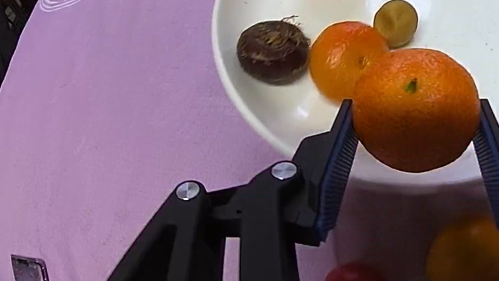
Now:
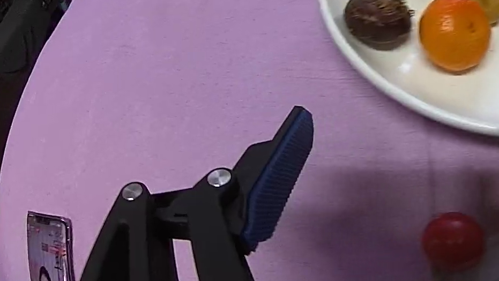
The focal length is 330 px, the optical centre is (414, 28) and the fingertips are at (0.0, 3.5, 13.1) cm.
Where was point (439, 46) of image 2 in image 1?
[327, 84]
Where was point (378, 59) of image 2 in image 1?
[272, 97]
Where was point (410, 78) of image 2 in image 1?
[303, 119]
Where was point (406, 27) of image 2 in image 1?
[300, 59]
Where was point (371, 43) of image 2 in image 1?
[265, 80]
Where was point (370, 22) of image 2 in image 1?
[258, 61]
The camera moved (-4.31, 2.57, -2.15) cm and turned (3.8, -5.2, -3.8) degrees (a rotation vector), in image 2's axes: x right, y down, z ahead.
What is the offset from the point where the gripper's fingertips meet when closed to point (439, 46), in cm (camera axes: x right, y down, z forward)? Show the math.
Same point in image 1: (327, 84)
Lens distortion: small
Without the rotation = (327, 84) rotated by (-3.8, 5.2, 3.8) degrees = (353, 101)
Shift in x = 353 - 439 = -86 px
Pixels from centre = 353 - 414 = -61 px
Depth = (focal length · move right - pixels from centre · move ahead) / shift = (330 · (-4.31) - (-61) · (-2.15)) / (-86) = (-1422.3 - 131.15) / (-86) = -1553.45 / (-86) = 18.1 cm
Right of the camera = (x - centre x) · depth / focal length = (439 - 414) · 18.1 / 330 = 1.4 cm
Down from the camera = (y - centre y) · depth / focal length = (46 - 28) · 18.1 / 330 = 1.0 cm
Offset = (right, down, depth) - fingertips = (1.4, 1.0, 18.1) - (0.0, 3.5, 13.1) = (1.4, -2.5, 5.0) cm
If I closed now, would that point be between the fingertips? no
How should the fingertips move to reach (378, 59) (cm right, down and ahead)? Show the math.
Same point in image 1: (272, 97)
Lens distortion: too large to triangulate
Depth by eye ≈ 19.4 cm
Right of the camera = (x - centre x) · depth / focal length = (378 - 414) · 19.4 / 330 = -2.1 cm
Down from the camera = (y - centre y) · depth / focal length = (59 - 28) · 19.4 / 330 = 1.8 cm
Offset = (right, down, depth) - fingertips = (-2.1, 1.8, 19.4) - (0.0, 3.5, 13.1) = (-2.1, -1.7, 6.3) cm
If I closed now, would that point be between the fingertips? no
